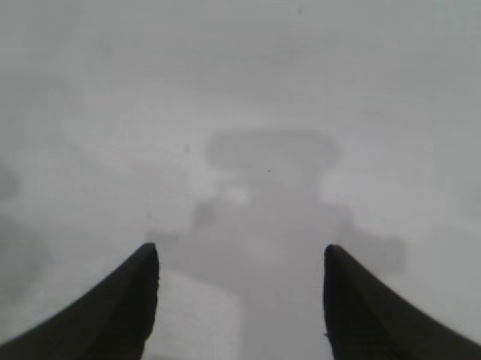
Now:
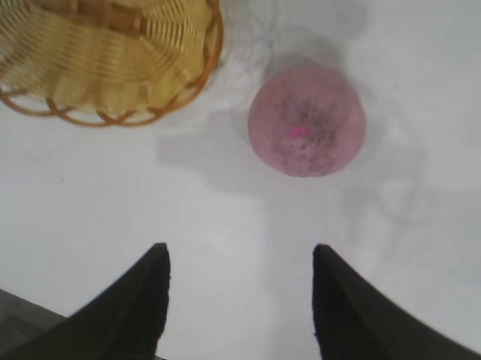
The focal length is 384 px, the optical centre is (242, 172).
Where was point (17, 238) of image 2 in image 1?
out of view
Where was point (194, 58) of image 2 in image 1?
out of view
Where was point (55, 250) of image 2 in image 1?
out of view
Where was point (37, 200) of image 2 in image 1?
out of view
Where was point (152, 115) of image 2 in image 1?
out of view
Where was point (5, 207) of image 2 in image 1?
out of view
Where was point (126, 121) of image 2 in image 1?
out of view
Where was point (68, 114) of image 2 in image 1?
out of view
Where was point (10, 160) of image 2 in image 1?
out of view
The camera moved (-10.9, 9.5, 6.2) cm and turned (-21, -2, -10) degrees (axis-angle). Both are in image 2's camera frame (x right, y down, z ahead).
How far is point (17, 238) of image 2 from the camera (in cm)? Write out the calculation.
In image 1: out of view, so can't triangulate
Depth by eye: about 28.9 cm
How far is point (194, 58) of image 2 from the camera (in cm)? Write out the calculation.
In image 1: out of view, so can't triangulate
Depth by eye: about 21.8 cm
